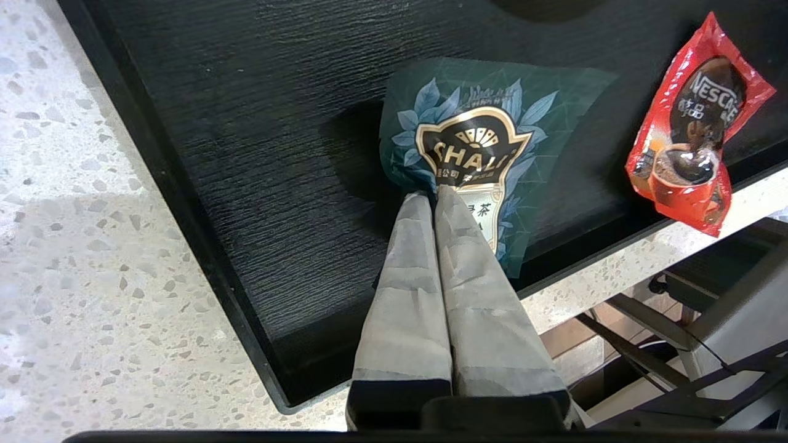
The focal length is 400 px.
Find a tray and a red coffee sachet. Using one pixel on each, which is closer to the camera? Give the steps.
Tray: pixel (244, 79), depth ≈ 12.0 cm
Red coffee sachet: pixel (712, 93), depth ≈ 17.8 cm
Compare the depths: 12.0 < 17.8
Answer: tray
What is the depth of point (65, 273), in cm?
12.1
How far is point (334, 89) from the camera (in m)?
0.131
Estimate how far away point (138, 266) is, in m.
0.128
